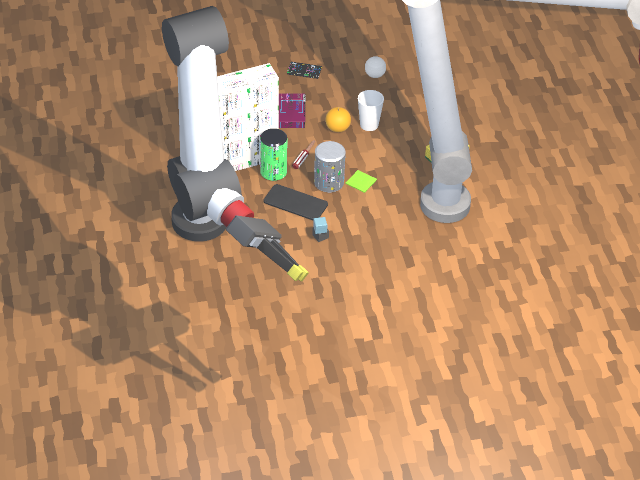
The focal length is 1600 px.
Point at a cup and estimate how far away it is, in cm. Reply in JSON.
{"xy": [370, 109], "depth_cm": 402.4}
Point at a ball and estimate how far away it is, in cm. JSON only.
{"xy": [375, 67], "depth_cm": 419.5}
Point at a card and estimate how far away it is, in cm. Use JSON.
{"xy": [304, 70], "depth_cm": 425.0}
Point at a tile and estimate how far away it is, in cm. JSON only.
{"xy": [361, 181], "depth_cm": 395.2}
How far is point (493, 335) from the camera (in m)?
3.614
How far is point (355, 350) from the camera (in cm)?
357.4
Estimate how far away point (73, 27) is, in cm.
435.8
